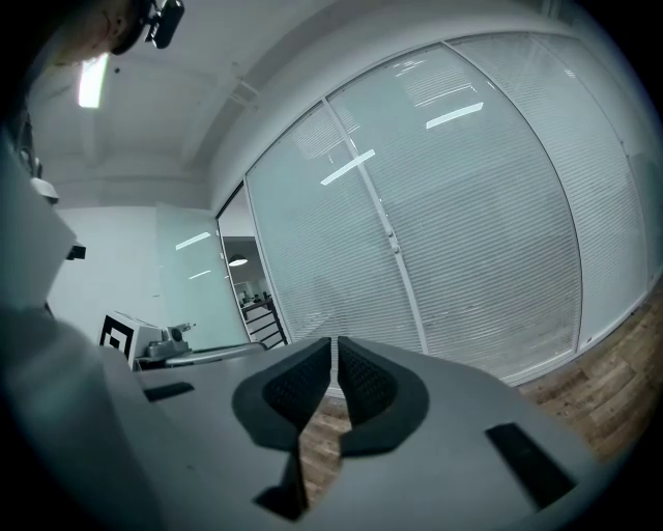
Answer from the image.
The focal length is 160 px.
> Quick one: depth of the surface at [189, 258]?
184.0 centimeters.
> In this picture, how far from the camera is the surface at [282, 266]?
151.0 centimeters.
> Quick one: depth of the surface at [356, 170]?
102.9 centimeters.
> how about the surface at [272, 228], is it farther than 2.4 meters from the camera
No.
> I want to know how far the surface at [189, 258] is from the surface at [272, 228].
157.1 centimeters.
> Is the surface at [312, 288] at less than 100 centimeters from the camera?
No.
